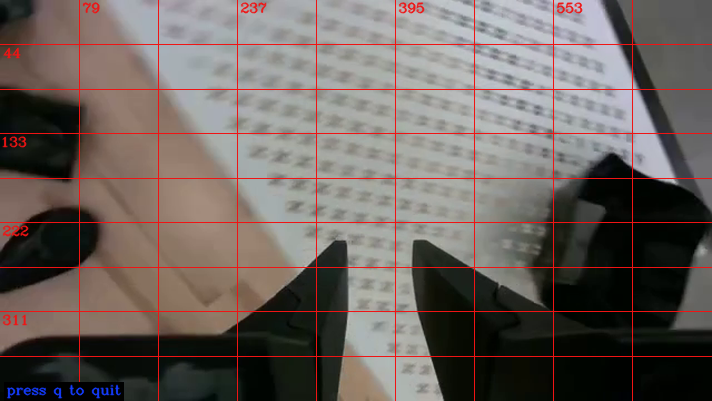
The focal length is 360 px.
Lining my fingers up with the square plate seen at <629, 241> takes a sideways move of 14.2 cm to the right.
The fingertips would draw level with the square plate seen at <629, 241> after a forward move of 8.4 cm.
